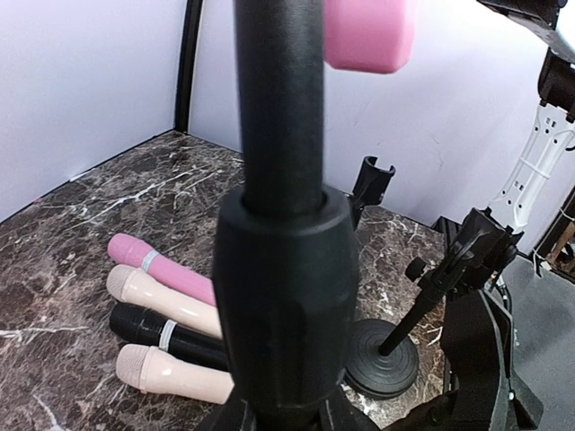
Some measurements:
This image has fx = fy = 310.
The depth of point (x=101, y=391) is 24.3 cm.
In the real scene, point (x=501, y=325) and point (x=60, y=118) are separated by 65.6 cm, point to point.
The depth of point (x=476, y=235) is 23.3 cm.
In this photo, of point (x=60, y=118) and point (x=501, y=325), the more distant one is point (x=60, y=118).
